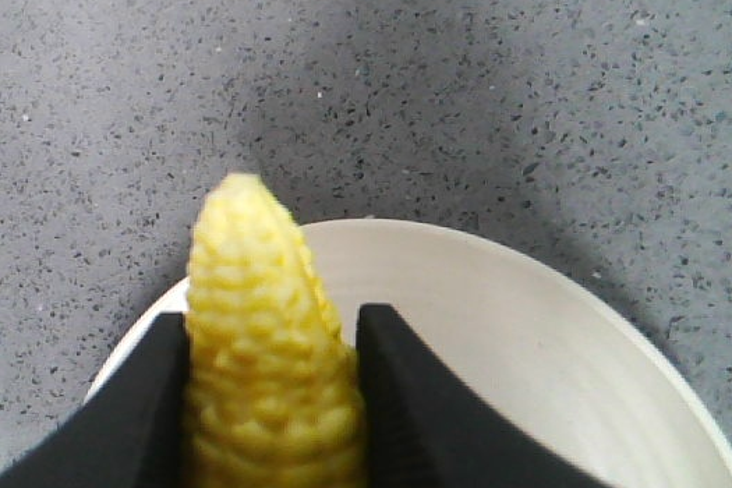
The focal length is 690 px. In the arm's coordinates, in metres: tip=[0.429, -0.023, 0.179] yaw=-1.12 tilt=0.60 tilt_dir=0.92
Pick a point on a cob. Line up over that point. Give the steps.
Cob: pixel (275, 432)
Spot straight below the gripper: (365, 320)
Error right in the picture ≈ 0.007 m (as if seen from straight overhead; perspective puts the point's pixel left of the landing spot)
Error up in the picture ≈ -0.008 m
Picture right, in the arm's axes = (cos(yaw), sin(yaw)) = (cos(-1.12), sin(-1.12)) = (0.436, -0.900)
Picture up, in the arm's axes = (-sin(yaw), cos(yaw)) = (0.900, 0.436)
Move = error right * picture right + error up * picture up = 0.007 * (0.436, -0.900) + (-0.008) * (0.900, 0.436) = (-0.004, -0.010) m
New position = tip + move = (0.429, -0.023) + (-0.004, -0.010) = (0.425, -0.033) m
Distance to move = sqrt((-0.004)^2 + (-0.010)^2) = 0.011 m
Already lined up (within 0.02 m)? 0.011 < 0.02, so yes
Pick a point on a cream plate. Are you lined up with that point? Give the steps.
Cream plate: pixel (537, 346)
Spot straight below the gripper: (365, 320)
Error right in the picture ≈ 0.051 m
Error up in the picture ≈ -0.005 m
Picture right, in the arm's axes = (cos(yaw), sin(yaw)) = (cos(-1.12), sin(-1.12)) = (0.436, -0.900)
Picture up, in the arm's axes = (-sin(yaw), cos(yaw)) = (0.900, 0.436)
Move = error right * picture right + error up * picture up = 0.051 * (0.436, -0.900) + (-0.005) * (0.900, 0.436) = (0.018, -0.048) m
New position = tip + move = (0.429, -0.023) + (0.018, -0.048) = (0.447, -0.071) m
Distance to move = sqrt(0.018^2 + (-0.048)^2) = 0.051 m
Lined up (within 0.02 m)? 0.051 >= 0.02, so no
